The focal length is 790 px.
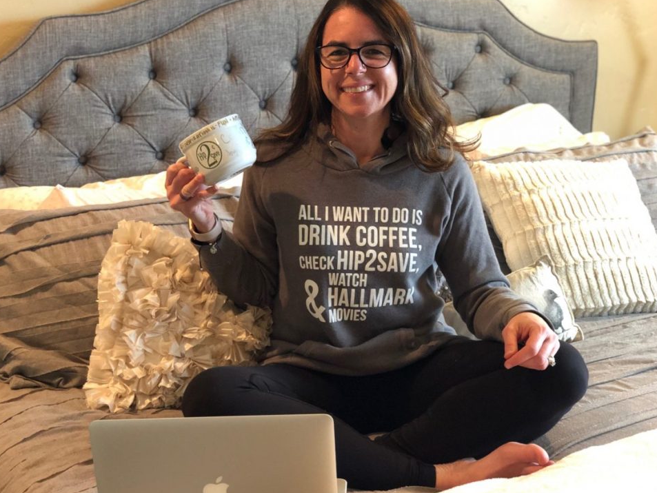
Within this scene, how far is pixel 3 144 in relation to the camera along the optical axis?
6.07ft

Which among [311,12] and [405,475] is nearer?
[405,475]

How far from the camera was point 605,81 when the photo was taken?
275 cm

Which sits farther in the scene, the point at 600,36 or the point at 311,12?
the point at 600,36

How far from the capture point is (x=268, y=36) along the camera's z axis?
2.07 metres

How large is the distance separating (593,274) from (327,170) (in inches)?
27.9

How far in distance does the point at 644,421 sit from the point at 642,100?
1.77 m

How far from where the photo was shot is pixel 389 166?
1473mm

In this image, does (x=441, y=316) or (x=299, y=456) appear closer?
(x=299, y=456)

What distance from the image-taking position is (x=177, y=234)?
5.41 feet

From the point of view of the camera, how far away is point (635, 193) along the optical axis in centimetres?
194

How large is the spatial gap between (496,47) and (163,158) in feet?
3.48

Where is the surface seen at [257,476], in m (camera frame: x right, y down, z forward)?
(-0.09, 0.28, 0.98)

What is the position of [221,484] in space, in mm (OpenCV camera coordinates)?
(-132, 295, 986)

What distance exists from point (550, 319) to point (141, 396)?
84cm

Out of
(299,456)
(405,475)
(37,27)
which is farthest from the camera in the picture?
(37,27)

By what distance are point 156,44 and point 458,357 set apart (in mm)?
1107

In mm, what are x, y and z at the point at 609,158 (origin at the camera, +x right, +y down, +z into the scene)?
(732, -230, 2063)

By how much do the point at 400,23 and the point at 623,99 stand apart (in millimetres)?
1664

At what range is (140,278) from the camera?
1.45 m

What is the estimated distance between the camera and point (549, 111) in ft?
7.80

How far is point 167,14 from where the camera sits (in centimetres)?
197

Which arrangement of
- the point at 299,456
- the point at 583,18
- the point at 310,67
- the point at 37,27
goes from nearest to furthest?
the point at 299,456 < the point at 310,67 < the point at 37,27 < the point at 583,18
